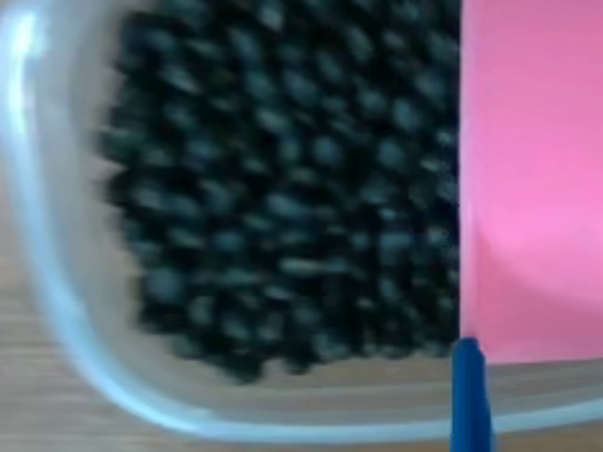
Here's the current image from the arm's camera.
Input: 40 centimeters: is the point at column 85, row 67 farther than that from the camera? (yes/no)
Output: No.
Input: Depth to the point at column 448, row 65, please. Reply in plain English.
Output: 18.9 centimeters or so.
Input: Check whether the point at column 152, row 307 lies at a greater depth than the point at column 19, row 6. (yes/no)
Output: No.
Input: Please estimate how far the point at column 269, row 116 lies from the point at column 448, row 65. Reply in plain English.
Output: roughly 4.3 centimeters
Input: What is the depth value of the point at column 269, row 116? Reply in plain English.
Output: Around 19.9 centimeters.
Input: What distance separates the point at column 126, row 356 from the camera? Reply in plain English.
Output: Close to 20.1 centimeters.
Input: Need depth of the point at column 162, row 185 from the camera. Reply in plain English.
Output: About 20.3 centimeters from the camera.
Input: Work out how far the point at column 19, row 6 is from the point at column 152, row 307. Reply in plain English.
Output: Looks like 10.6 centimeters.
